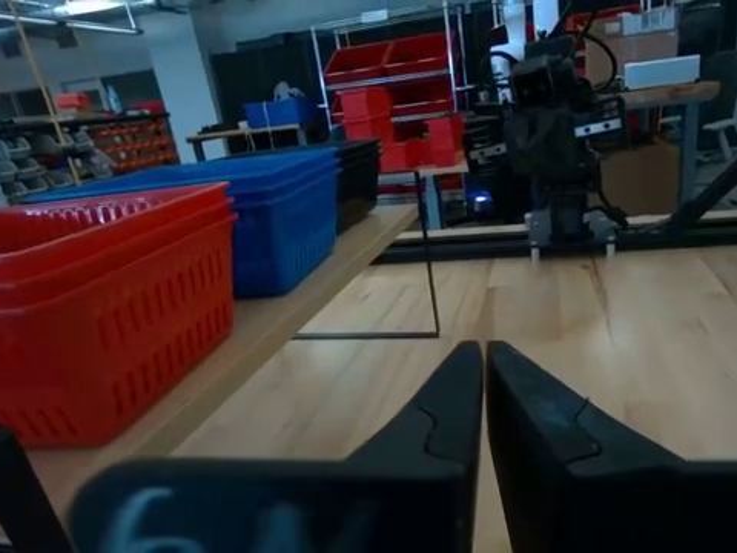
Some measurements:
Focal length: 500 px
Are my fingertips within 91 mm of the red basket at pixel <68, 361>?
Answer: no
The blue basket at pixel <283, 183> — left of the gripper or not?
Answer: yes
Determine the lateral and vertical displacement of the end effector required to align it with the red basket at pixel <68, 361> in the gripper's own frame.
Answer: left: 131 mm and down: 22 mm
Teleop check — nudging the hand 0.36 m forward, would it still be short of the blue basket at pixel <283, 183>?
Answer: no
